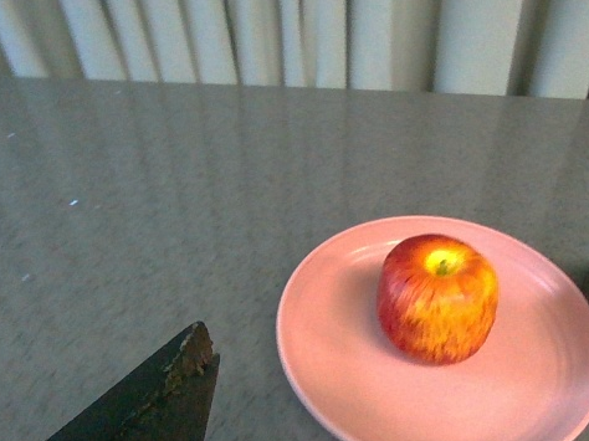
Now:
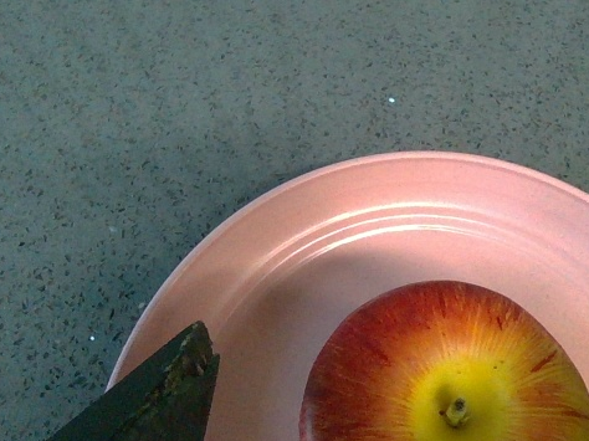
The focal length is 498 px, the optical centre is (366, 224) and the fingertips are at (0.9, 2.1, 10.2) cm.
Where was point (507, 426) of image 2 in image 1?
[461, 268]
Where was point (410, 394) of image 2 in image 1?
[426, 258]
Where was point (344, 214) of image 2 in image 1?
[391, 238]
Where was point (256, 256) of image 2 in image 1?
[347, 252]
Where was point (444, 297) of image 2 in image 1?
[438, 237]
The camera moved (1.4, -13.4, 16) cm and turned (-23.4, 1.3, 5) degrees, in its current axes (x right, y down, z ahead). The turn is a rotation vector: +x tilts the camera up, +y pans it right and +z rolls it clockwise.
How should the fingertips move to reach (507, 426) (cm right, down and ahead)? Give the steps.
Match in image 1: (461, 268)
Lens distortion: small
Without the rotation = (461, 268) rotated by (23.4, -1.3, -5) degrees = (448, 51)
Disparity in y = 51 - 426 = -375 px
Pixels from centre = 51 - 224 = -173 px
Depth = (focal length * move down - pixels from centre * move ahead) / disparity = (498 * (-13.4) - (-173) * 16) / (-375) = (-6673.2 - (-2768)) / (-375) = -3905.2 / (-375) = 10.4 cm
Right of the camera = (x - centre x) * depth / focal length = (507 - 366) * 10.4 / 498 = 2.9 cm
Down from the camera = (y - centre y) * depth / focal length = (426 - 224) * 10.4 / 498 = 4.2 cm
From the fingertips = (right, down, depth) - fingertips = (2.9, 4.2, 10.4) - (0.9, 2.1, 10.2) = (2.0, 2.1, 0.2) cm
Between the fingers? no
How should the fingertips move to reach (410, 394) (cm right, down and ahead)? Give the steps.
Match in image 1: (426, 258)
Lens distortion: small
Without the rotation = (426, 258) rotated by (23.4, -1.3, -5) degrees = (411, 43)
Disparity in y = 43 - 394 = -351 px
Pixels from centre = 43 - 224 = -181 px
Depth = (focal length * move down - pixels from centre * move ahead) / disparity = (498 * (-13.4) - (-181) * 16) / (-351) = (-6673.2 - (-2896)) / (-351) = -3777.2 / (-351) = 10.8 cm
Right of the camera = (x - centre x) * depth / focal length = (410 - 366) * 10.8 / 498 = 1.0 cm
Down from the camera = (y - centre y) * depth / focal length = (394 - 224) * 10.8 / 498 = 3.7 cm
From the fingertips = (right, down, depth) - fingertips = (1.0, 3.7, 10.8) - (0.9, 2.1, 10.2) = (0.1, 1.6, 0.6) cm
Between the fingers? maybe
